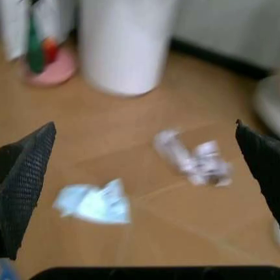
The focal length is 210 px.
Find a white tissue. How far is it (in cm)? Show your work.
Location: (92, 203)
Opposite edges: (54, 207), (127, 200)
Size in the image = √((127 - 54)² + (207 - 200)²) = 73 px
True size ≈ 17.6 cm
Distance from the camera = focal length × true size / size in the image = 210 × 17.6 / 73 = 50.6 cm
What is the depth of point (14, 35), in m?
0.834
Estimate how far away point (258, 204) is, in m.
0.581
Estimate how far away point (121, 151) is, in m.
0.634
